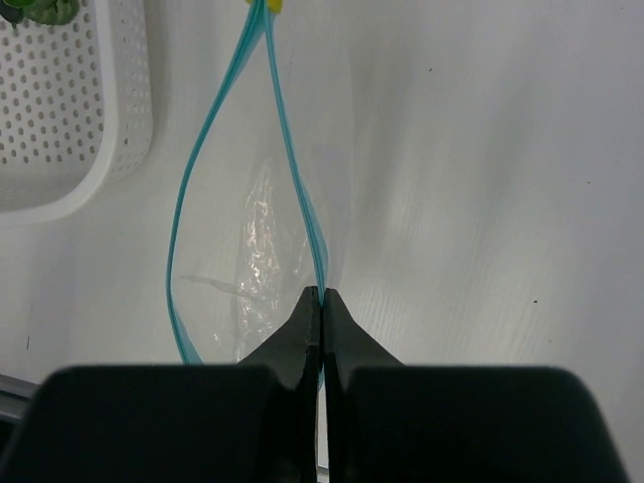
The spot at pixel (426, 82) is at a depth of 29.3 centimetres.
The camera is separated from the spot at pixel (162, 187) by 33.4 centimetres.
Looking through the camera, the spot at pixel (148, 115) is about 30.3 centimetres away.
